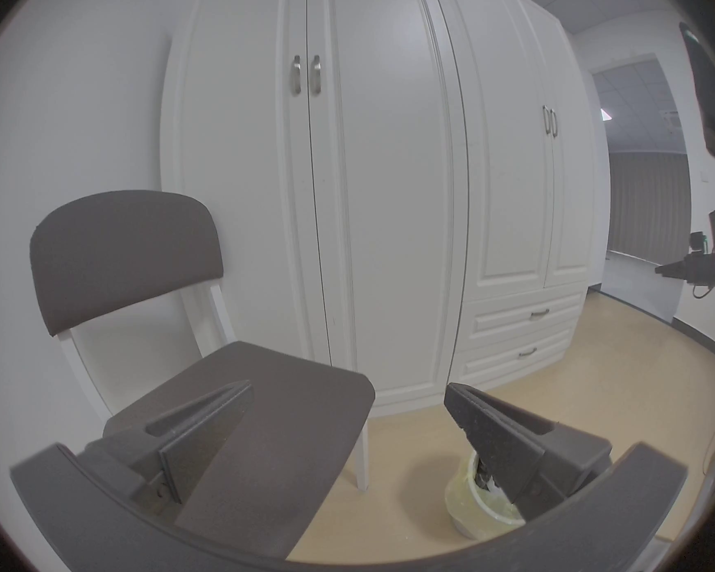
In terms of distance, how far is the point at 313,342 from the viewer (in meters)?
0.570

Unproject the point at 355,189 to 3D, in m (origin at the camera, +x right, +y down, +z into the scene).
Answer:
(-0.004, -0.221, 0.461)

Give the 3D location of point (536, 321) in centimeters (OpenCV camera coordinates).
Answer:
(71.0, 14.3, 68.7)

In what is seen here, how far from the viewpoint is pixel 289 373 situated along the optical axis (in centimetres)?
36.4

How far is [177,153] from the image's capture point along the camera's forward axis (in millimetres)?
359

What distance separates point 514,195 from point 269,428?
2.645ft

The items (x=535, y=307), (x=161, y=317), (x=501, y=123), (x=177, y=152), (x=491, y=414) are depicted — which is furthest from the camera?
(x=535, y=307)

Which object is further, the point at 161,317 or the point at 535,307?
the point at 535,307

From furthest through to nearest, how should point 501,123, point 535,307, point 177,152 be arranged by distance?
point 535,307 > point 501,123 > point 177,152

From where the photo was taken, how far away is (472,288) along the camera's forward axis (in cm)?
59.2

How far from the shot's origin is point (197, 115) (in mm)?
339

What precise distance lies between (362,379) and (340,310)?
0.752 ft

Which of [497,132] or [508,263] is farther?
[508,263]

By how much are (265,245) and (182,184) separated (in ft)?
0.888

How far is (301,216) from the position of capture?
1.515 ft

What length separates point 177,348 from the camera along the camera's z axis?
579 mm

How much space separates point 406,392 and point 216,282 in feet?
2.241

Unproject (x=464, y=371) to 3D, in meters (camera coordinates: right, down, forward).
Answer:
(0.391, 0.315, 0.701)

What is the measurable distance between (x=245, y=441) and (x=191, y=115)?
68.1 centimetres

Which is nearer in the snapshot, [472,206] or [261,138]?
[261,138]

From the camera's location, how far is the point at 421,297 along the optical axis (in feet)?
1.884

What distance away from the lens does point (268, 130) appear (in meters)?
0.387

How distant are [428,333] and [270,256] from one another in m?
0.495
